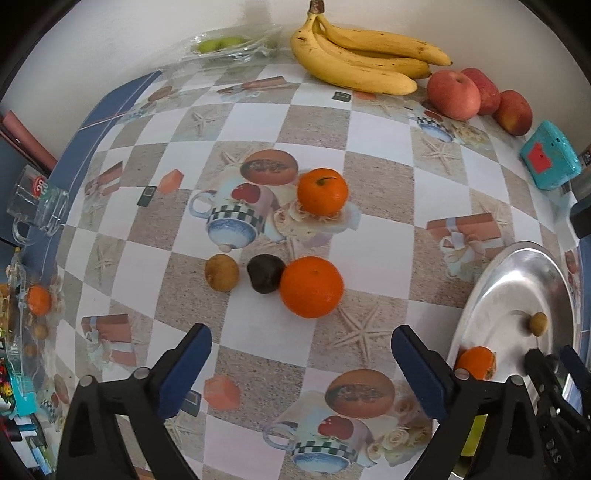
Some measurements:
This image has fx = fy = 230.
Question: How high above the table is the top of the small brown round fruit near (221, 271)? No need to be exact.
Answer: 2cm

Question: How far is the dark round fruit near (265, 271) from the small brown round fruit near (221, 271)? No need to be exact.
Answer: 3cm

